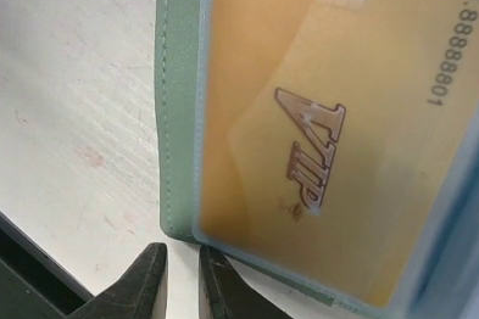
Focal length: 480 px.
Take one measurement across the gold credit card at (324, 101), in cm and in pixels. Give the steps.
Actual size ~ 5.6 cm
Endpoints: (205, 89), (471, 117)
Size in pixels = sqrt((471 - 205)**2 + (117 - 89)**2) = 267 px
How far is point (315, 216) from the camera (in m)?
0.117
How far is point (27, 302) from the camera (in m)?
0.239
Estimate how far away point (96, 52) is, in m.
0.136
